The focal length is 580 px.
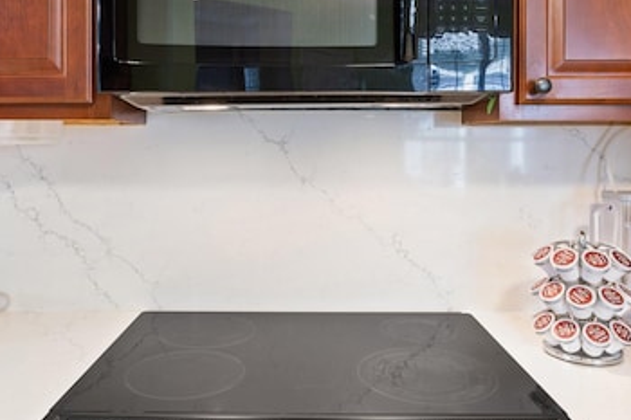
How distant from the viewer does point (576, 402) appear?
1011 mm

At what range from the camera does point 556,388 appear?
1.07 meters

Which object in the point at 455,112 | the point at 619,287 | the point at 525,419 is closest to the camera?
the point at 525,419

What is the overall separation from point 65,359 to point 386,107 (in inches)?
33.8

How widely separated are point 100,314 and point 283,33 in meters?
0.85

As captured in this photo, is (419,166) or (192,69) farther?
(419,166)

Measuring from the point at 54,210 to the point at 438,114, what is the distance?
0.98m

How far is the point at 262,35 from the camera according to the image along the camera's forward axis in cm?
105

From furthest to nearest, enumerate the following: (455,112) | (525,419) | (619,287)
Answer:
(455,112), (619,287), (525,419)

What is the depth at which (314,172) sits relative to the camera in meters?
1.45

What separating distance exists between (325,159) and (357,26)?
450 millimetres

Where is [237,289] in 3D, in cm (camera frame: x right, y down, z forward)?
(-20, 19, 148)

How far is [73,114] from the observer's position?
3.74ft

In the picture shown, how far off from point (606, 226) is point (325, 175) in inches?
26.6

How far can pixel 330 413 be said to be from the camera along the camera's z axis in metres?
0.96

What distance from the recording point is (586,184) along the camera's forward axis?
1453mm

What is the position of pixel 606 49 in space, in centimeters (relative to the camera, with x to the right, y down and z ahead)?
(55, -31, 110)

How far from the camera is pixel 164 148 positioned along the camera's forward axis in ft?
4.70

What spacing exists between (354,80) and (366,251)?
53 centimetres

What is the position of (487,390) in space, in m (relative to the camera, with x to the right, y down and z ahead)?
(0.30, 0.31, 1.06)

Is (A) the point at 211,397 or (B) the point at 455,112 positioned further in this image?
(B) the point at 455,112

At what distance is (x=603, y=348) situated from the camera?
115 cm

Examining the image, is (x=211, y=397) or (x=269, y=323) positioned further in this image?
(x=269, y=323)
